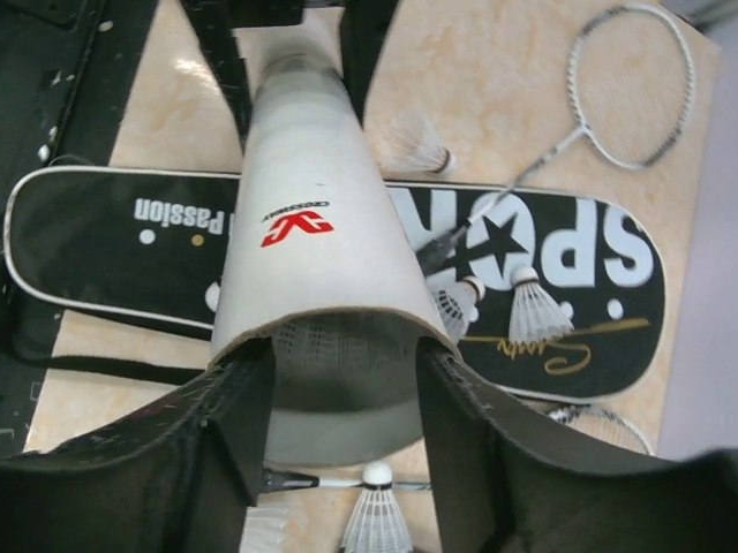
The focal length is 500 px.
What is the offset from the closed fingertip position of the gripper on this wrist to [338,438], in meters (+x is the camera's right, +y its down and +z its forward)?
(-0.001, 0.032, 0.016)

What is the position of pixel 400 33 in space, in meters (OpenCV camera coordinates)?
(0.032, -0.247, 0.508)

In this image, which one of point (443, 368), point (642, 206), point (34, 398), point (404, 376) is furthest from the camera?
point (642, 206)

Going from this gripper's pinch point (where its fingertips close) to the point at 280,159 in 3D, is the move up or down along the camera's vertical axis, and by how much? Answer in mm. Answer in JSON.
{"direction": "up", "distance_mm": 66}

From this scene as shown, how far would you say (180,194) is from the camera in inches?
15.63

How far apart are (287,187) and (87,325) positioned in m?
0.29

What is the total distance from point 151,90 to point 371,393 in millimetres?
354

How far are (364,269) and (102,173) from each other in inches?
12.53

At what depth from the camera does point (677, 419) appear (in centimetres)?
64.6

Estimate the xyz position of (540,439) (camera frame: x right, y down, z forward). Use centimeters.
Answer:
(2.6, 2.5, 7.8)

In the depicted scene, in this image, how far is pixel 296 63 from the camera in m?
0.26

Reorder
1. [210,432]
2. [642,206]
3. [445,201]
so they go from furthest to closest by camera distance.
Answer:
[642,206], [445,201], [210,432]

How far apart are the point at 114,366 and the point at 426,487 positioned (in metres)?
0.32

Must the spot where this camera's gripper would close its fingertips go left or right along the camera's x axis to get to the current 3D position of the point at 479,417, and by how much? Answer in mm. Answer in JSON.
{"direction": "right", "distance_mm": 28}

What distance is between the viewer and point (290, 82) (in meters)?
0.24

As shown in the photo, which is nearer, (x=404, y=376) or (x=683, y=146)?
(x=404, y=376)

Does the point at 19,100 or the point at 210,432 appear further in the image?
the point at 19,100

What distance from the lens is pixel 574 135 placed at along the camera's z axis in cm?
58.8

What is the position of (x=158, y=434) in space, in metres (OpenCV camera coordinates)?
(-0.033, 0.025, 0.076)

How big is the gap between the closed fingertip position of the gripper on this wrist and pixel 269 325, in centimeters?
3.1

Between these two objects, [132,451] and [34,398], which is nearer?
[132,451]

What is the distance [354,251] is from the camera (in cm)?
14.3

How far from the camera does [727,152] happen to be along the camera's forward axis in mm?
682

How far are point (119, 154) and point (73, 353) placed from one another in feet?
0.53

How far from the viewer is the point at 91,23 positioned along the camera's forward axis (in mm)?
390

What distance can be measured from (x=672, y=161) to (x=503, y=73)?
294 millimetres

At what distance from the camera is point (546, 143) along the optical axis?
586 mm
